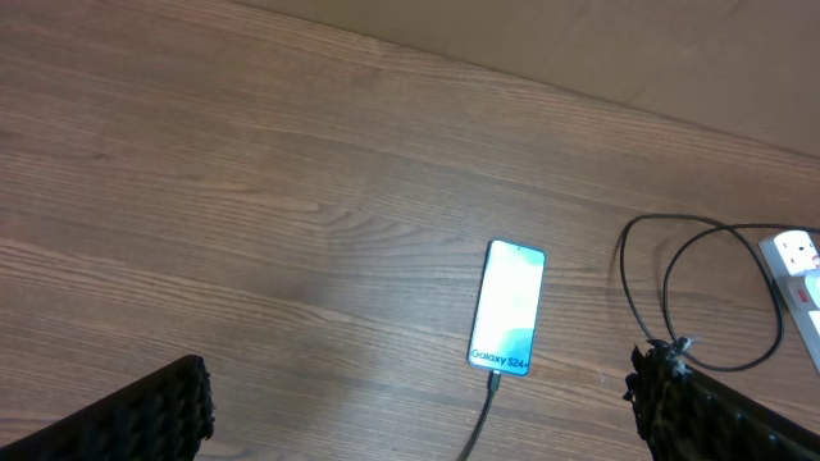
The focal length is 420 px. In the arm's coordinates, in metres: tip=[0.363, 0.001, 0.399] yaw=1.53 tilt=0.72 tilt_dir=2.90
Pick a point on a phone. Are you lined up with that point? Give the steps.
Phone: pixel (502, 339)
Spot straight below the gripper: (348, 344)
Error right in the image ~ 0.184 m
Error up in the image ~ 0.008 m
Image right, in the arm's axes = (cos(yaw), sin(yaw)) = (cos(1.53), sin(1.53)) = (0.041, 0.999)
Image up, in the arm's axes = (-sin(yaw), cos(yaw)) = (-0.999, 0.041)
Move = error right * image right + error up * image up = 0.184 * (0.041, 0.999) + 0.008 * (-0.999, 0.041) = (0.000, 0.184) m
Goal = tip + move = (0.363, 0.001) + (0.000, 0.184) = (0.363, 0.185) m
Length of the move = sqrt(0.000**2 + 0.184**2) = 0.184 m
Lined up (within 0.02 m)? 0.184 >= 0.02, so no
